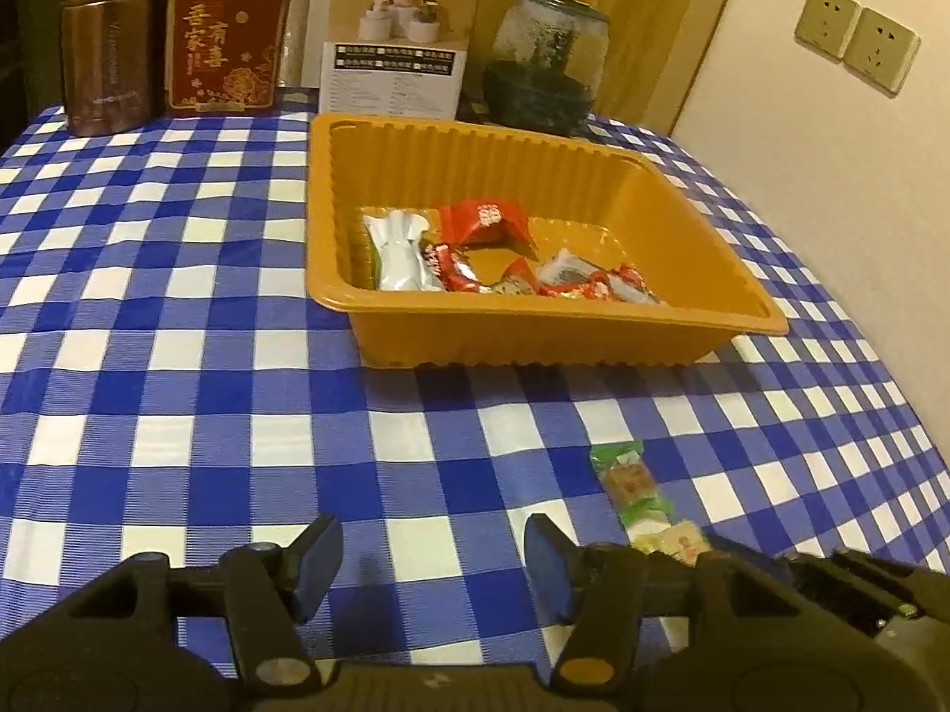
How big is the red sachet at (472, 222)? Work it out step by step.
True size ≈ 6.0 cm
Endpoints: (441, 223), (527, 222)
Size in pixels = √((527 − 441)² + (223 − 222)²) = 86 px
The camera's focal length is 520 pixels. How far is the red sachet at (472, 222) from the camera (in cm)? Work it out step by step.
Depth = focal length × true size ÷ size in pixels = 520 × 6.0 ÷ 86 = 36.3 cm
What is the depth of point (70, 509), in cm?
17.5
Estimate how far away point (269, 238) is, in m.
0.32
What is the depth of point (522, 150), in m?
0.35
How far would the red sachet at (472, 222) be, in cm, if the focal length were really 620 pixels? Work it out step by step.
Depth = focal length × true size ÷ size in pixels = 620 × 6.0 ÷ 86 = 43.3 cm
